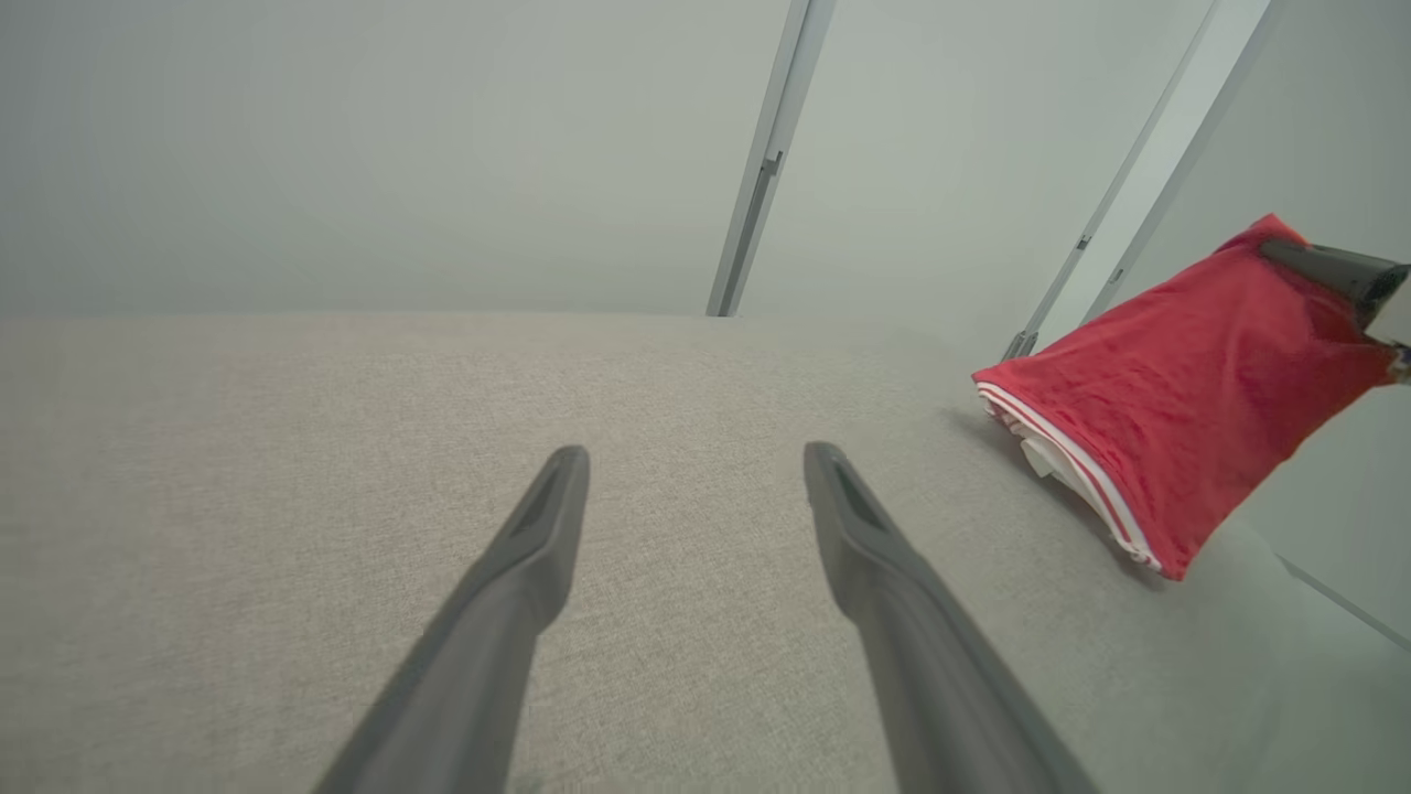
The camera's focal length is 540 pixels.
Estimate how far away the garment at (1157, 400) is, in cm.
33.8
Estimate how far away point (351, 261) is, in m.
0.589
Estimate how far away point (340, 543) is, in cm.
19.7
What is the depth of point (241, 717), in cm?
14.4
